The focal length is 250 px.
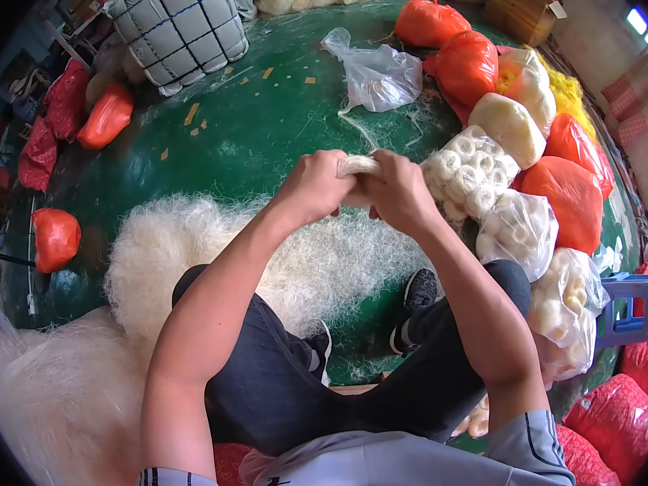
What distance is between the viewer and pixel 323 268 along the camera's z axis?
2.612 ft

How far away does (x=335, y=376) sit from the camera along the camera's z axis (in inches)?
29.71

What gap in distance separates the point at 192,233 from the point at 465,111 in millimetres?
1162

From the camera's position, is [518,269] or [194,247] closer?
[518,269]

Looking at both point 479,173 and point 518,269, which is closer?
point 518,269

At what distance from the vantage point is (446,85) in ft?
2.83

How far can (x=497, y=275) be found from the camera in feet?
1.01

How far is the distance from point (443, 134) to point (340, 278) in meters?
0.75

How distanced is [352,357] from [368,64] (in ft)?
4.02

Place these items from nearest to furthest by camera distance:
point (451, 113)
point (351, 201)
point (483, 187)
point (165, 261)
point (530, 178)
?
point (351, 201) < point (165, 261) < point (483, 187) < point (530, 178) < point (451, 113)

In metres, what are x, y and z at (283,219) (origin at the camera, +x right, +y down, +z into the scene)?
(-0.042, -0.025, 0.260)

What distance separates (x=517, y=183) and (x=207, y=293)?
45.42 inches

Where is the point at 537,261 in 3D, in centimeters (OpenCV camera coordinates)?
(64.0, 5.4, 54.2)

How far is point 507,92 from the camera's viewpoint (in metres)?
0.81

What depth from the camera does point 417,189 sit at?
0.27 metres

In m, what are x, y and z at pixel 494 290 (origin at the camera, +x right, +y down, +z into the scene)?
(0.200, 0.056, 0.239)

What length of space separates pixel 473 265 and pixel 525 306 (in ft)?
0.53

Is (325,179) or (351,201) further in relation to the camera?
(351,201)

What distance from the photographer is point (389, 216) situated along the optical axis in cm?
28.4

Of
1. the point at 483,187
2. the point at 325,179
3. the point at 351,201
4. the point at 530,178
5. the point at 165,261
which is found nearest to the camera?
the point at 325,179

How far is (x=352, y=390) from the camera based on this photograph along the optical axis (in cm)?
64.1

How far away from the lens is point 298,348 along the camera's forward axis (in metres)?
0.55

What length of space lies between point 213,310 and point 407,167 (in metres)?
0.27
